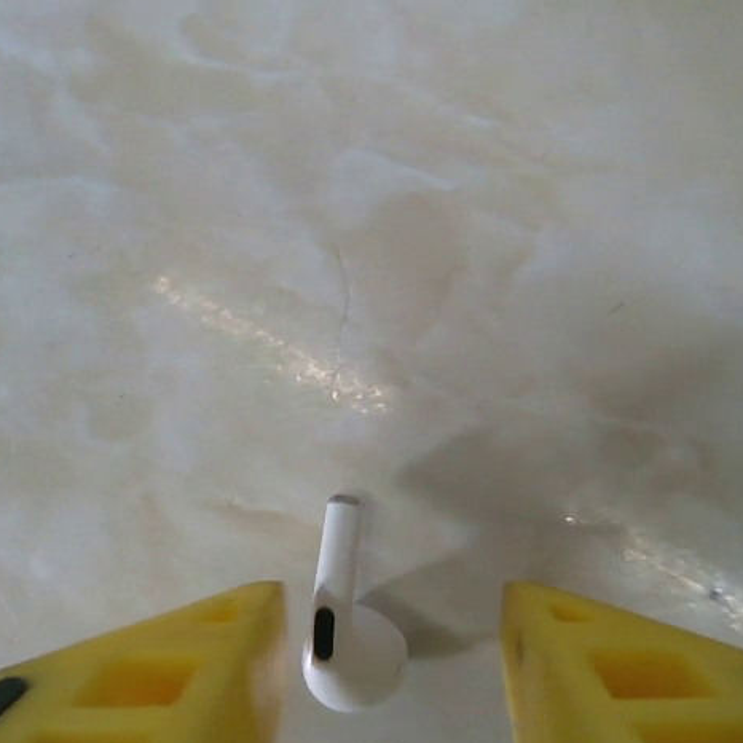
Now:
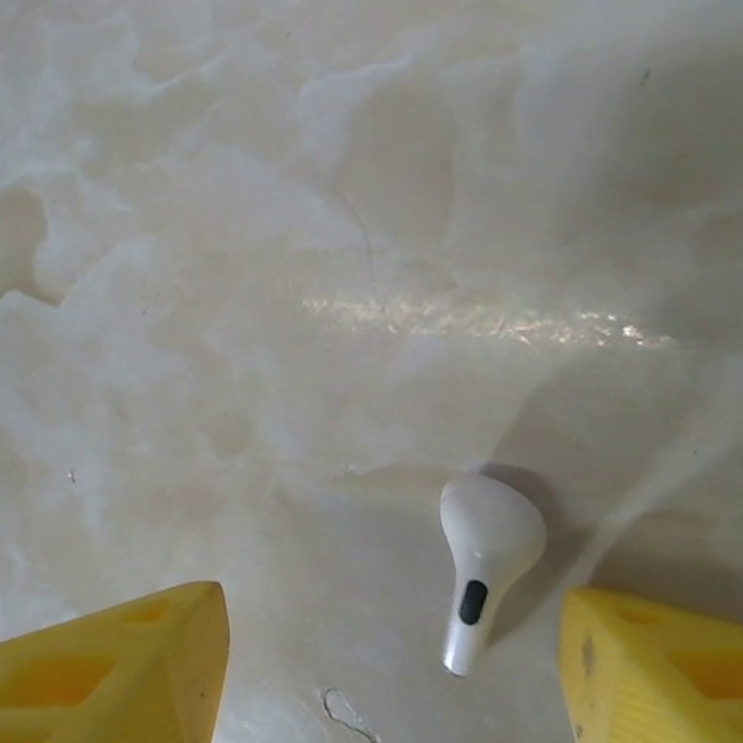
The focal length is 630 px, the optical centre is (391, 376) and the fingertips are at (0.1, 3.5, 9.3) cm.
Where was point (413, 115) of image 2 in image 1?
[434, 231]
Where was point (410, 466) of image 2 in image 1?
[298, 521]
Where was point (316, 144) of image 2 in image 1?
[336, 204]
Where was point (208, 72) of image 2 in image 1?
[259, 80]
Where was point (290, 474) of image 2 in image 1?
[169, 483]
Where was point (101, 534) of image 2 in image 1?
out of view
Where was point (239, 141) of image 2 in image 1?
[262, 158]
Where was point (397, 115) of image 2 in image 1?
[421, 223]
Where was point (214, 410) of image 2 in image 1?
[109, 387]
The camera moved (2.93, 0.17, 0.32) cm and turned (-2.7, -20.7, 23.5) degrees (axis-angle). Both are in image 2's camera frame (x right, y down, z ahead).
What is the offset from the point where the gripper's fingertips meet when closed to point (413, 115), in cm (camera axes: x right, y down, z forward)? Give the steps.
In image 1: (434, 231)
Lens distortion: small
Corrected for the turn = (434, 231) rotated by (2.7, 20.7, -23.5) degrees = (597, 133)
Parallax in x = 597 − 413 = 184 px
Pixels from centre = 597 − 391 = 206 px
Depth = (focal length × move right − pixels from centre × move ahead) / parallax = (630 × 2.93 − 206 × 0.32) / 184 = (1845.9 − 65.92) / 184 = 1779.98 / 184 = 9.7 cm
Right of the camera = (x − centre x) × depth / focal length = (413 − 391) × 9.7 / 630 = 0.3 cm
Down from the camera = (y − centre y) × depth / focal length = (115 − 376) × 9.7 / 630 = -4.0 cm
From the fingertips = (right, down, depth) − fingertips = (0.3, -4.0, 9.7) − (0.1, 3.5, 9.3) = (0.2, -7.5, 0.4) cm
Would the fingertips close on that exact spot? no
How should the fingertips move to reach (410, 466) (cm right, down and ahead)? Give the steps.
In image 1: (298, 521)
Lens distortion: small
Corrected for the turn = (298, 521) rotated by (2.7, 20.7, -23.5) degrees = (583, 473)
Parallax in x = 583 − 410 = 173 px
Pixels from centre = 583 − 391 = 192 px
Depth = (focal length × move right − pixels from centre × move ahead) / parallax = (630 × 2.93 − 192 × 0.32) / 173 = (1845.9 − 61.44) / 173 = 1784.46 / 173 = 10.3 cm
Right of the camera = (x − centre x) × depth / focal length = (410 − 391) × 10.3 / 630 = 0.3 cm
Down from the camera = (y − centre y) × depth / focal length = (466 − 376) × 10.3 / 630 = 1.5 cm
From the fingertips = (right, down, depth) − fingertips = (0.3, 1.5, 10.3) − (0.1, 3.5, 9.3) = (0.2, -2.0, 1.0) cm
Would the fingertips close on that exact spot? no
